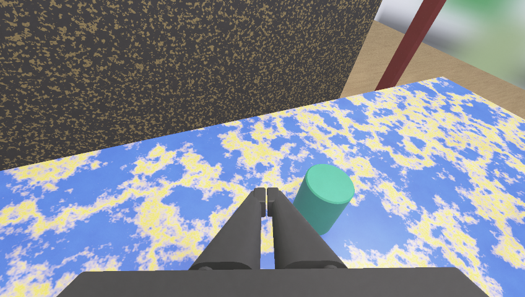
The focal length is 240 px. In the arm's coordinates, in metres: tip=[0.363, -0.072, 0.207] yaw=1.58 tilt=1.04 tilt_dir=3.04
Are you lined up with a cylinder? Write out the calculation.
Cylinder: pixel (324, 196)
Spot straight below the gripper: (242, 273)
Offset right in the picture: about 0.068 m
Offset up in the picture: about 0.050 m
Picture right, in the arm's axes = (cos(yaw), sin(yaw)) = (cos(1.58), sin(1.58)) = (-0.009, 1.000)
Picture up, in the arm's axes = (-sin(yaw), cos(yaw)) = (-1.000, -0.009)
Move = offset right * picture right + offset up * picture up = 0.068 * (-0.009, 1.000) + 0.050 * (-1.000, -0.009) = (-0.051, 0.068) m
Goal = tip + move = (0.363, -0.072) + (-0.051, 0.068) = (0.312, -0.004) m
Length of the move = sqrt((-0.051)^2 + 0.068^2) = 0.085 m
Lined up (within 0.02 m)? 0.085 >= 0.02, so no
